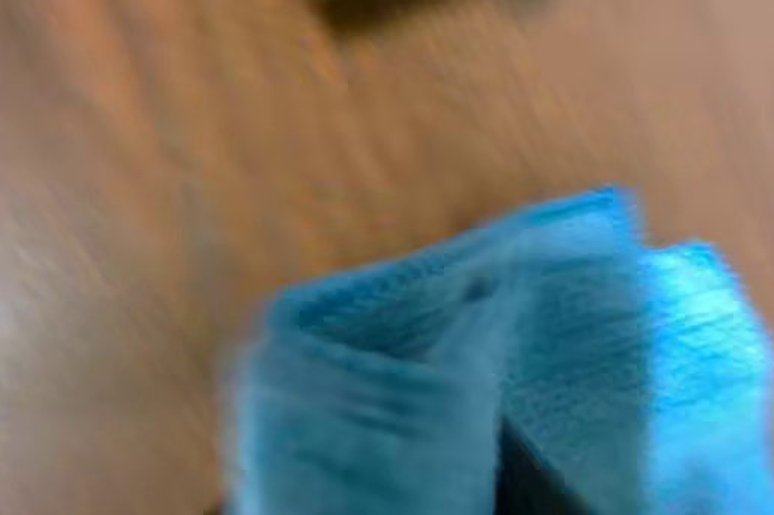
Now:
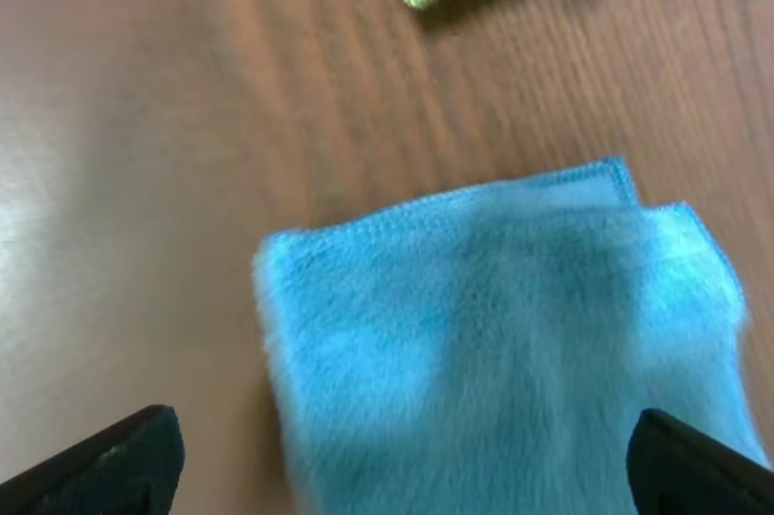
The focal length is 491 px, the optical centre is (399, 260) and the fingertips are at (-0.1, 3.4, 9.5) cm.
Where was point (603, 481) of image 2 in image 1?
out of view
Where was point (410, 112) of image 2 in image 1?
[322, 135]
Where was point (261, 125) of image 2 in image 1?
[112, 155]
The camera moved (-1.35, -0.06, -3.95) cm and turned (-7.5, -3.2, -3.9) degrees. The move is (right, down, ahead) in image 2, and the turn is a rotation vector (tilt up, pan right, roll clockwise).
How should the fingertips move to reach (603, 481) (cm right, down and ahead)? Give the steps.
Match in image 1: out of view, so can't triangulate
Depth by eye ≈ 16.6 cm
Right of the camera ≈ 7.0 cm
Down from the camera ≈ 7.6 cm
Offset = (right, down, depth) − fingertips = (7.0, 7.6, 16.6) − (-0.1, 3.4, 9.5) = (7.1, 4.2, 7.1) cm
Between the fingers? no
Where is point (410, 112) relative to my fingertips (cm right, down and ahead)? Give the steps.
Match in image 1: (322, 135)
Lens distortion: small
Without the rotation = (322, 135) rotated by (7.5, 3.2, 3.9) degrees = (358, 61)
Shift in x = 358 − 410 = -52 px
Pixels from centre = 358 − 399 = -41 px
Depth = (focal length × move right − pixels from centre × move ahead) ÷ shift = (491 × (-1.35) − (-41) × (-3.95)) ÷ (-52) = (-662.85 − 161.95) ÷ (-52) = -824.8 ÷ (-52) = 15.9 cm
Right of the camera = (x − centre x) × depth ÷ focal length = (410 − 399) × 15.9 ÷ 491 = 0.4 cm
Down from the camera = (y − centre y) × depth ÷ focal length = (112 − 260) × 15.9 ÷ 491 = -4.8 cm
Offset = (right, down, depth) − fingertips = (0.4, -4.8, 15.9) − (-0.1, 3.4, 9.5) = (0.5, -8.2, 6.4) cm
Between the fingers? no
